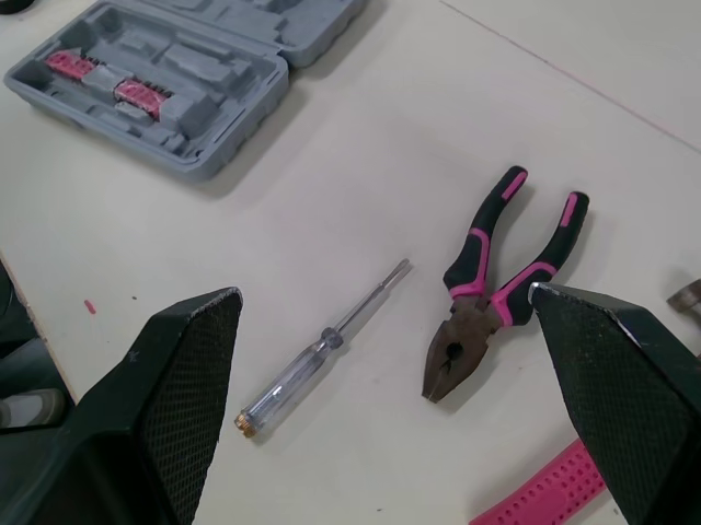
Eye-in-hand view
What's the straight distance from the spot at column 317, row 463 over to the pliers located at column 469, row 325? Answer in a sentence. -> I'd say 102 mm.
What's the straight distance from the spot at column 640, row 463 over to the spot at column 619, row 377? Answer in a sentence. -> I'd say 13 mm.
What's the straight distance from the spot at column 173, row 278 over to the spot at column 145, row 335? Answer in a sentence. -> I'd say 199 mm.
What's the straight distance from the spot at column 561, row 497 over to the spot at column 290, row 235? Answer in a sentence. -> I'd say 194 mm.
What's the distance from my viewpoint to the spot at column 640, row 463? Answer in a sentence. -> It's roughly 66 mm from the lens.
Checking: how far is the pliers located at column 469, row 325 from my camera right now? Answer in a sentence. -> The depth is 220 mm.
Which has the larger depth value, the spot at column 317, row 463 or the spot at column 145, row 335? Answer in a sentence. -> The spot at column 317, row 463 is the farther one.
